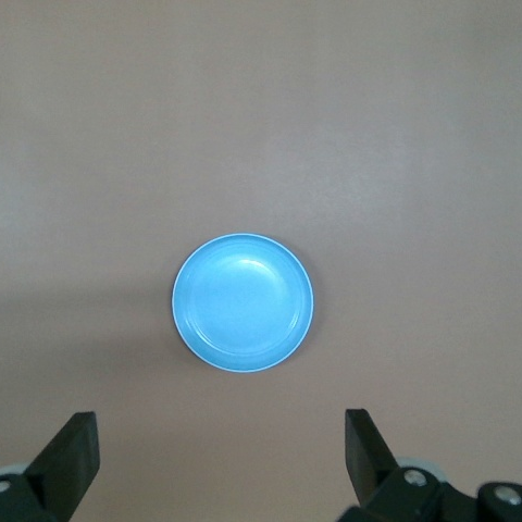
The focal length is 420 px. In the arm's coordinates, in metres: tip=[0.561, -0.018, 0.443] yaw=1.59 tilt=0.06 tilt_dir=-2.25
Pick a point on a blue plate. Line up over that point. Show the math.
Blue plate: at (241, 290)
Going straight down, the gripper lands at: (254, 280)
Offset right in the image: about -0.018 m
Offset up in the image: about -0.015 m
Image right, in the arm's axes = (cos(yaw), sin(yaw)) = (cos(1.59), sin(1.59)) = (-0.019, 1.000)
Image up, in the arm's axes = (-sin(yaw), cos(yaw)) = (-1.000, -0.019)
Move = offset right * image right + offset up * image up = -0.018 * (-0.019, 1.000) + (-0.015) * (-1.000, -0.019) = (0.015, -0.018) m
New position = tip + move = (0.561, -0.018) + (0.015, -0.018) = (0.576, -0.036) m
Distance to move = sqrt(0.015^2 + (-0.018)^2) = 0.023 m
Lined up before the move (within 0.02 m)? 0.023 >= 0.02, so no
